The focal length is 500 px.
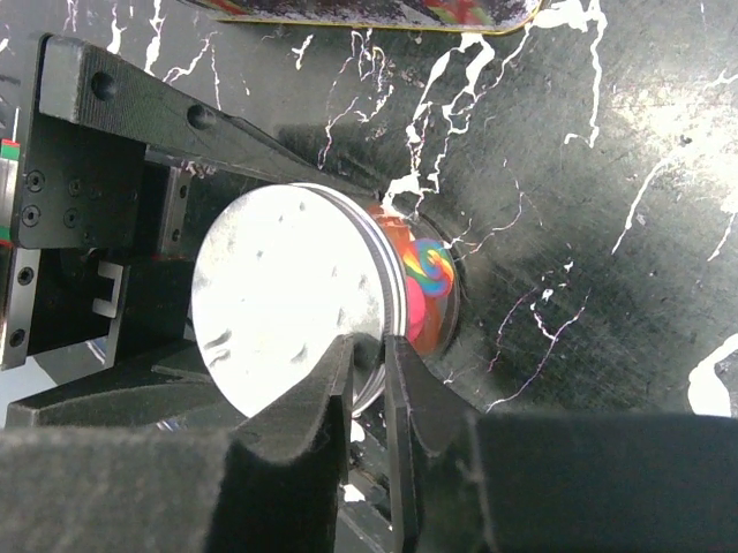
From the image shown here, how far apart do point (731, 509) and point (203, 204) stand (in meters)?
0.270

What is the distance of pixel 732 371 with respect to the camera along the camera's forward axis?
16.4 centimetres

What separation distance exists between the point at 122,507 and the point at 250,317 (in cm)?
14.3

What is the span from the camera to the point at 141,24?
0.278 metres

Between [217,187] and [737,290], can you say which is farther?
[217,187]

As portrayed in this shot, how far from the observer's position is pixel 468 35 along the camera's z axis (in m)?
0.193

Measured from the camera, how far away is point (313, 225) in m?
0.157

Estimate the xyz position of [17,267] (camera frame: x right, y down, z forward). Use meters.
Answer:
(-0.104, -0.003, 0.149)

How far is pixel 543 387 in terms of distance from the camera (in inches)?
7.66

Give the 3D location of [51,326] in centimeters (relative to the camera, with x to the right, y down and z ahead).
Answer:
(-10.6, 1.7, 16.7)

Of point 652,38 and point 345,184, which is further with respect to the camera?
point 345,184

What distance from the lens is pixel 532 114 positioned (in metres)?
0.186

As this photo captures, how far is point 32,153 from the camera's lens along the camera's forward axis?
141mm

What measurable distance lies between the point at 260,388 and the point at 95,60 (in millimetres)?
109

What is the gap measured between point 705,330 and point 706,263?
0.023 meters

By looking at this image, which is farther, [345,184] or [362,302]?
[345,184]

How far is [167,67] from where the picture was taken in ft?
0.893
